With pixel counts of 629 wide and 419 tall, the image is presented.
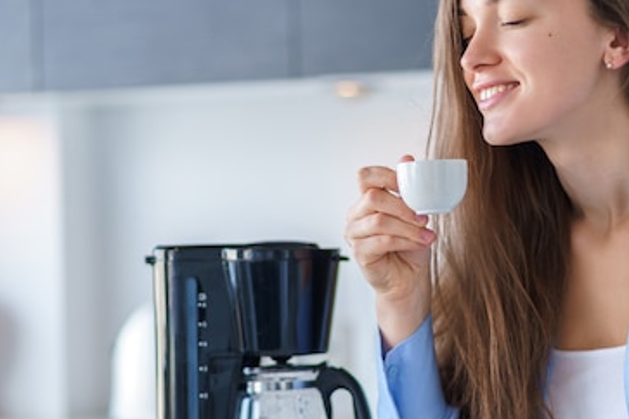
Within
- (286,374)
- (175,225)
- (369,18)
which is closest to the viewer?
(286,374)

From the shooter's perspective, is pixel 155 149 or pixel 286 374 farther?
pixel 155 149

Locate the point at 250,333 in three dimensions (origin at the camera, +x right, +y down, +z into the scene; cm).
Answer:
(-7, 13, 185)

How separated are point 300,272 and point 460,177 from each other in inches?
9.4

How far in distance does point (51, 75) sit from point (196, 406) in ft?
5.72

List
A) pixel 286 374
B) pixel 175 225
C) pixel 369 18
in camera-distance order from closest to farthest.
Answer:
pixel 286 374
pixel 369 18
pixel 175 225

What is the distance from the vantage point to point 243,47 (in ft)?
10.8

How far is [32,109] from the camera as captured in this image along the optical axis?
3809mm

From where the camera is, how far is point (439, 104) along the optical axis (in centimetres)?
202

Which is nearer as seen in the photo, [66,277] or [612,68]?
[612,68]

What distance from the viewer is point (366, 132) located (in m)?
3.59

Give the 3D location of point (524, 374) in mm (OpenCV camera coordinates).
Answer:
(231, 182, 1904)

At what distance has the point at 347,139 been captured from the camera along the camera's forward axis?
3.62 m

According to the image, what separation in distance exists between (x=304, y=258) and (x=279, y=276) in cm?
3

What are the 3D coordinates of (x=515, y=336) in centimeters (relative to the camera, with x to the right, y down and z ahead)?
(22, 14, 194)

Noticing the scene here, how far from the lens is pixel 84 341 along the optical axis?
384 centimetres

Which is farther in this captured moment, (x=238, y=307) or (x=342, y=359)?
(x=342, y=359)

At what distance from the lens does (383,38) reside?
3.18 m

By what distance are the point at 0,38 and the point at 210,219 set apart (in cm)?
59

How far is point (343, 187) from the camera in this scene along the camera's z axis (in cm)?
361

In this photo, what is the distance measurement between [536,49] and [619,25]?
0.37 ft

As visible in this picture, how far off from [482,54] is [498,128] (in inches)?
3.3

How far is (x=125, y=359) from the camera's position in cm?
348
